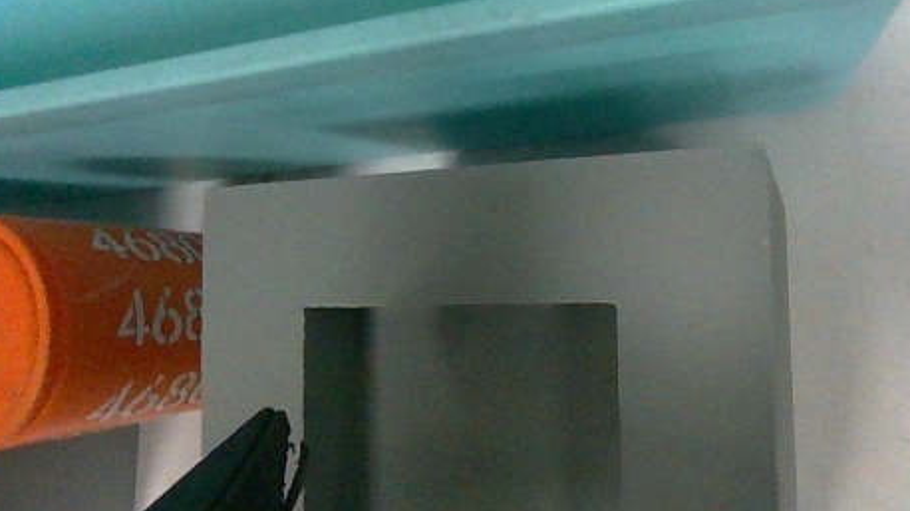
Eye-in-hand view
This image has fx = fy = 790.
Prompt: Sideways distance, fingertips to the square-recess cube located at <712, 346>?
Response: 1.8 cm right

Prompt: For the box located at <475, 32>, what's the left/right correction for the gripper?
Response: 1.3 cm left

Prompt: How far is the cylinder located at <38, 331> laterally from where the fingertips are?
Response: 9.6 cm left

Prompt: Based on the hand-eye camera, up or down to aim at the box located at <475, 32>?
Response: up

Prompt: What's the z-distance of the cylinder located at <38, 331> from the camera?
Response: about 14.6 cm

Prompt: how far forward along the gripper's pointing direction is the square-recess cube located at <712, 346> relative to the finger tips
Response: about 0.8 cm

